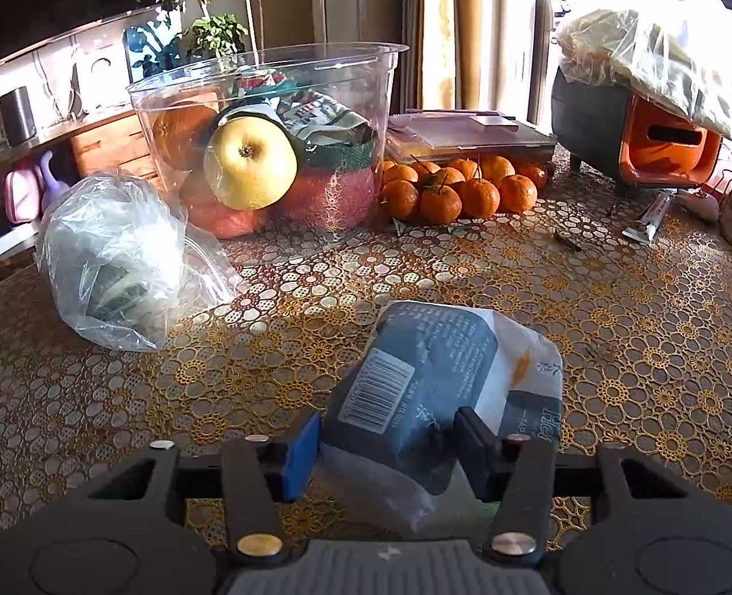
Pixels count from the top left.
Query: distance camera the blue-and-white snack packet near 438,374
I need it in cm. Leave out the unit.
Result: 14.2
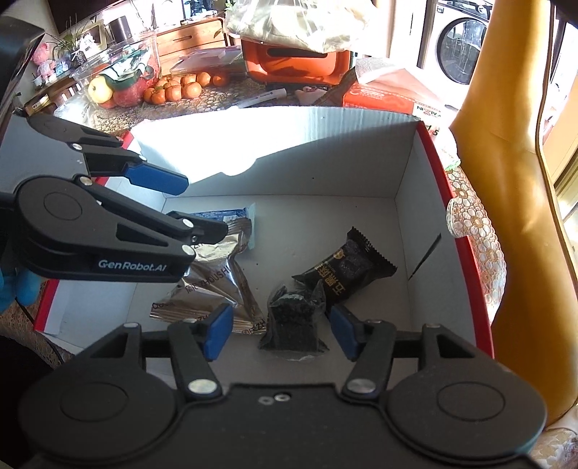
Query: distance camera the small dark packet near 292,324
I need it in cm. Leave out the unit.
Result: 20.0
